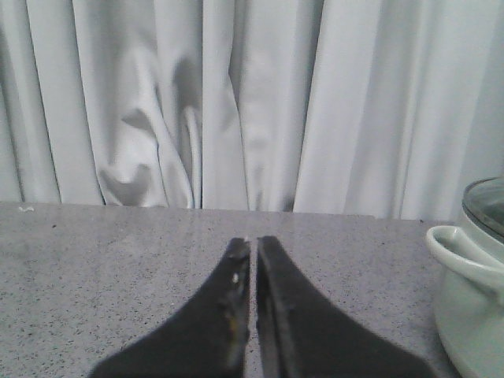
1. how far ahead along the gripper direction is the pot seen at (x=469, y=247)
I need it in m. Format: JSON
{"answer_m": 0.153}
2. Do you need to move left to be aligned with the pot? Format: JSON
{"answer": false}
